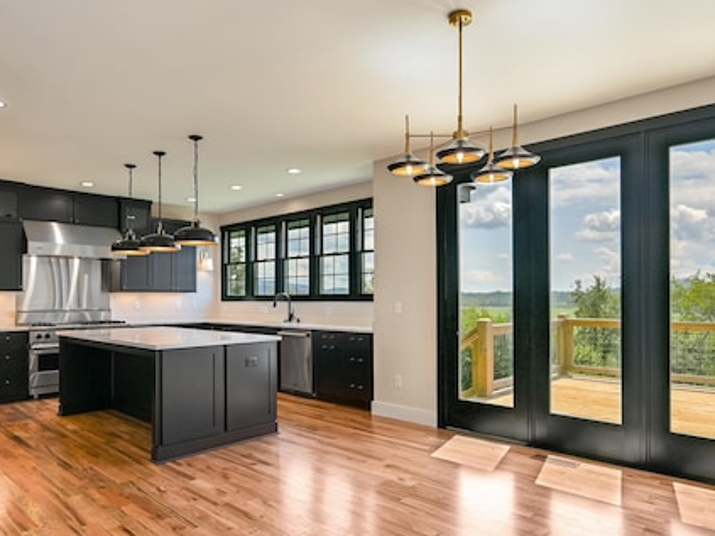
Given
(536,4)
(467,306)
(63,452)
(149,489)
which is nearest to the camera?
(536,4)

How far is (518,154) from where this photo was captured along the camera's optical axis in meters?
2.70

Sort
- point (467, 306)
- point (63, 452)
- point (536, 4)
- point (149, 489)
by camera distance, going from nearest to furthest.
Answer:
point (536, 4) → point (149, 489) → point (63, 452) → point (467, 306)

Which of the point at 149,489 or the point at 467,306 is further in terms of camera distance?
the point at 467,306

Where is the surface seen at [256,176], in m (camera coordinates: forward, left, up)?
(6.19, 1.22, 1.08)

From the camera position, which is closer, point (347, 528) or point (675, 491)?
point (347, 528)

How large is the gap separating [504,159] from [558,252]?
1810 millimetres

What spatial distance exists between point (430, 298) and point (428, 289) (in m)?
0.09

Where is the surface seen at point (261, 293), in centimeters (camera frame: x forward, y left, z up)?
(819, 155, -42)

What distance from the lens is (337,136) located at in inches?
187

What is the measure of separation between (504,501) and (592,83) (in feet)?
9.33

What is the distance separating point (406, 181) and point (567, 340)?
2.18 meters

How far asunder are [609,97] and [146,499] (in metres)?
4.24

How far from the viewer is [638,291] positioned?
3.84 meters

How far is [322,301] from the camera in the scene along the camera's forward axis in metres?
7.09

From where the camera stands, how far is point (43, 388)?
6.09m

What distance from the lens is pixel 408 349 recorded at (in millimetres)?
5213

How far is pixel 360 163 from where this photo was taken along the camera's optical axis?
18.7ft

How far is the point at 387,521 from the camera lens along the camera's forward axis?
2793mm

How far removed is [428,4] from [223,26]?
3.53 feet

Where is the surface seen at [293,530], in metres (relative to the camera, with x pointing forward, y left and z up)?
(2.69, 0.35, -1.41)

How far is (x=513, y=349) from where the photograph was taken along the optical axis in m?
4.46

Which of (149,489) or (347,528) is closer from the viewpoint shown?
(347,528)
